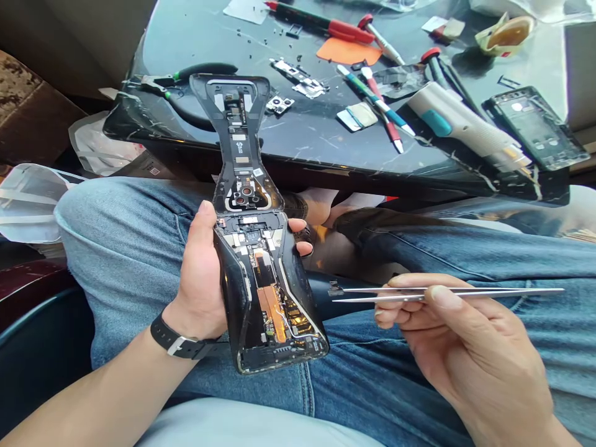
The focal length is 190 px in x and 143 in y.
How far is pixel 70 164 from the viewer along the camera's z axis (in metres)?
0.638

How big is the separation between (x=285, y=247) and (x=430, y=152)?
239 millimetres

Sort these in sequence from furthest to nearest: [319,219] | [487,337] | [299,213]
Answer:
1. [319,219]
2. [299,213]
3. [487,337]

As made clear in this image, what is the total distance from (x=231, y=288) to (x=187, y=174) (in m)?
0.256

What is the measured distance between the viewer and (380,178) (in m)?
0.262

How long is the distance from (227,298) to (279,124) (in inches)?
9.91

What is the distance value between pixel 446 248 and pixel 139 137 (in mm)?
434

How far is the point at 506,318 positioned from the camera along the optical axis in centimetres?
17.1

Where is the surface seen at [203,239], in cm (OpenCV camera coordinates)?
(-8.1, 1.9, 15.3)

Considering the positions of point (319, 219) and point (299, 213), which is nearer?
point (299, 213)

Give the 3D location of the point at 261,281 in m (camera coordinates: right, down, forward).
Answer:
(-0.032, 0.066, 0.165)

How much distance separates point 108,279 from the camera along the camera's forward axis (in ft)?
0.588

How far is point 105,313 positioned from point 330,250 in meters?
0.767

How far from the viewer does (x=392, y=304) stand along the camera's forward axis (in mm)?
168

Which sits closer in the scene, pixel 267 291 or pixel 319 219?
pixel 267 291

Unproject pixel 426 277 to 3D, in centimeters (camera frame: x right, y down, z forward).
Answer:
(9.7, 5.6, 17.4)

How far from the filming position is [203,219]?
0.158 metres

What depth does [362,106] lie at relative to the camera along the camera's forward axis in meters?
0.252

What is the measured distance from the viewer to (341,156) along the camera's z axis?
0.790ft

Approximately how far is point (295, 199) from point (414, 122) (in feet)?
0.811

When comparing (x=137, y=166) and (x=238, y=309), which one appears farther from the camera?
(x=137, y=166)

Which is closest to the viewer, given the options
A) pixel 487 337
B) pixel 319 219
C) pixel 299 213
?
pixel 487 337

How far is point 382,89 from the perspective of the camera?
0.874 ft
